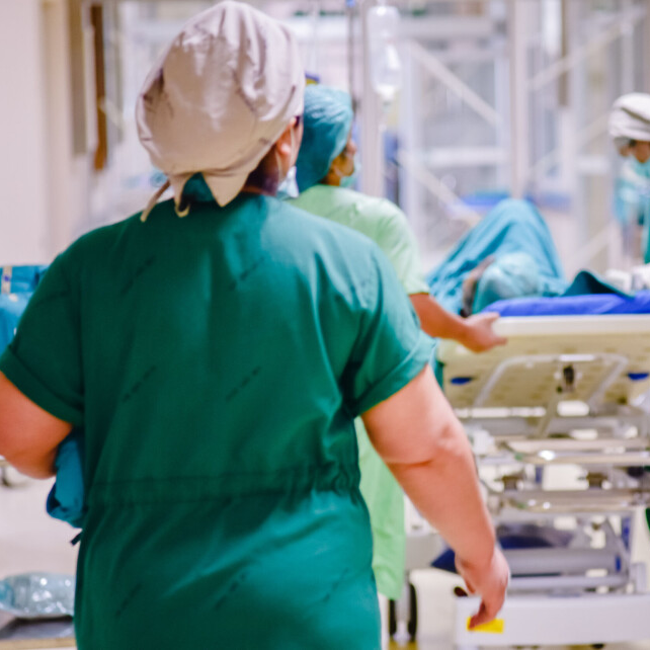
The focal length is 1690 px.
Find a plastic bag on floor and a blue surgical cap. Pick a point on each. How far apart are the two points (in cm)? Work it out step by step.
Plastic bag on floor: at (33, 595), depth ≈ 432.0 cm
Blue surgical cap: at (323, 133), depth ≈ 422.9 cm
Gap across the image ≈ 138.8 cm
Depth gap = 432.0 - 422.9 = 9.1 cm
Distance = √(gap across the image² + depth gap²) = √(138.8² + 9.1²) = 139.1 cm
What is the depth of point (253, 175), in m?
2.962
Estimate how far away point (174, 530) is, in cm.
289.5
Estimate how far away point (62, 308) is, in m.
2.917
